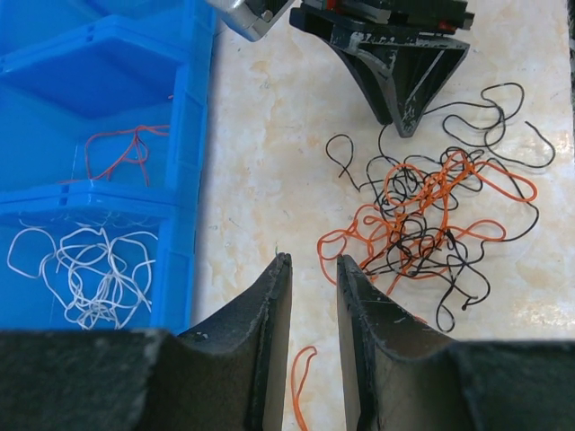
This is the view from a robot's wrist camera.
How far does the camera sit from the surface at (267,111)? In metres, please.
0.395m.

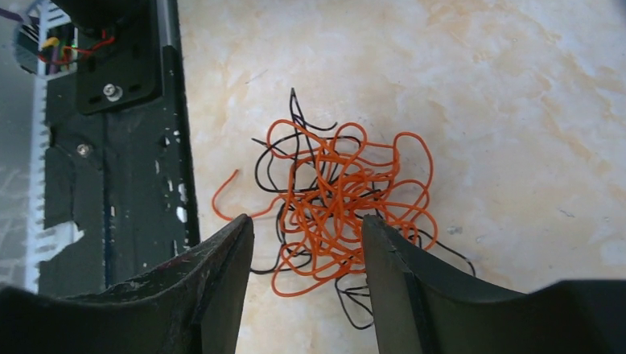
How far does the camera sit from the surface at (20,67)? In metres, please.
0.313m.

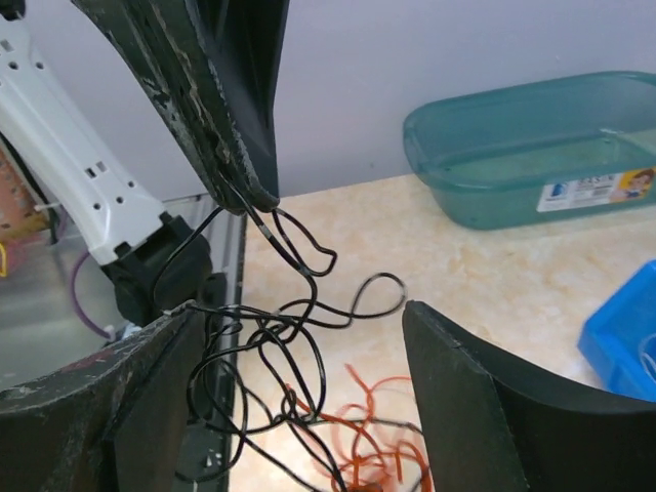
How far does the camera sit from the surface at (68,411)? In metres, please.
0.065m.

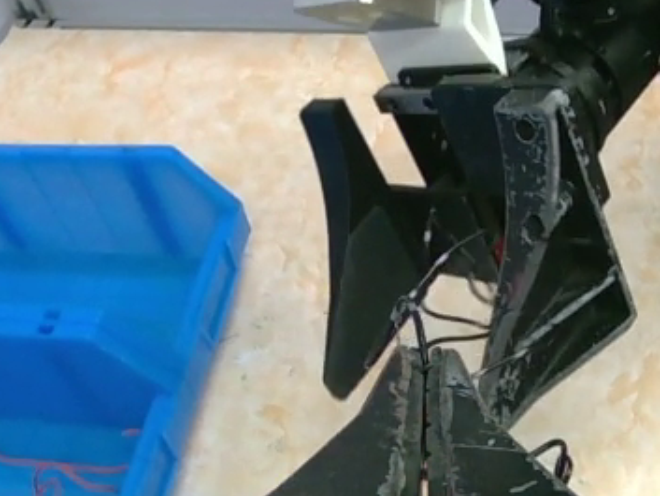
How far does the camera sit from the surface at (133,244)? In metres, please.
0.666m.

